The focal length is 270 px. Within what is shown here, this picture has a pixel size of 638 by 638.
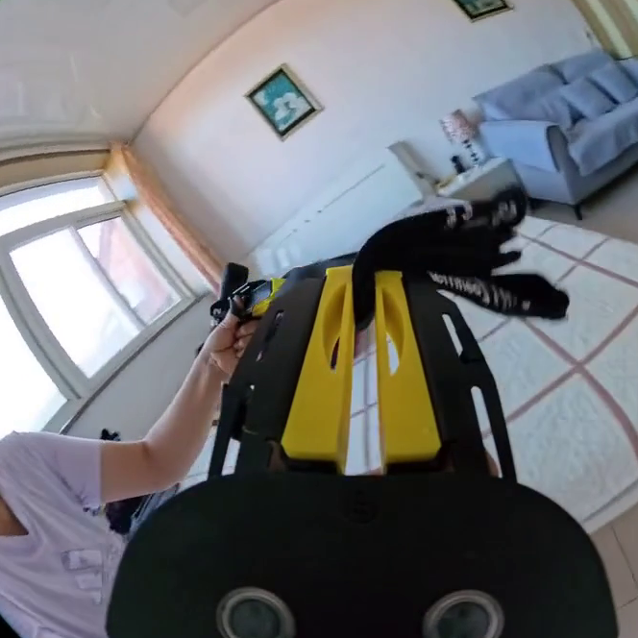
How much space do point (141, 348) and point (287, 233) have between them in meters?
1.534

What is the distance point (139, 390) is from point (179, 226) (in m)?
1.507

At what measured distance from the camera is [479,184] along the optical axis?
1.495 meters

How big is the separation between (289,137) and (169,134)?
1.291 meters

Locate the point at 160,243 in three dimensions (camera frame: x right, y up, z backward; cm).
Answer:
(-161.9, 72.7, -244.1)

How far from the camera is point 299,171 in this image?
6.992 ft

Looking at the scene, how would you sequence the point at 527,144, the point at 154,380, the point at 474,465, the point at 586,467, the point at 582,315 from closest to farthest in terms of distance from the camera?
the point at 474,465 < the point at 586,467 < the point at 582,315 < the point at 527,144 < the point at 154,380

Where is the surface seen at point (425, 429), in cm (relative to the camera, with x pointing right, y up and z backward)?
(2.6, -2.9, -6.2)

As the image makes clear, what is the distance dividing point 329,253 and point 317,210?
1.266ft

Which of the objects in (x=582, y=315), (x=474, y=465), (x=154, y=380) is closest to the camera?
(x=474, y=465)

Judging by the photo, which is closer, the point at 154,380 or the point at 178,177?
the point at 154,380

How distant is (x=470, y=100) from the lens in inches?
59.67

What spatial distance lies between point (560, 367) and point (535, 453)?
136mm

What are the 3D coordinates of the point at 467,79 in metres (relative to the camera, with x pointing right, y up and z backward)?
(1.124, 1.987, -1.427)

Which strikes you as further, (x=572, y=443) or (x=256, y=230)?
(x=256, y=230)

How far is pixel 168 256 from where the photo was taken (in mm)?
2487

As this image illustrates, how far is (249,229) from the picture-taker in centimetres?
244.8

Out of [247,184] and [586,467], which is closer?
[586,467]

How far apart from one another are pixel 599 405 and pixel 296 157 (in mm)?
2463

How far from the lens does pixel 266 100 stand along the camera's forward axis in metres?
1.863

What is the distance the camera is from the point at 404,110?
1708 mm

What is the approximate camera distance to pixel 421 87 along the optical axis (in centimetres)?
157.8

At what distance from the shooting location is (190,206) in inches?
95.20
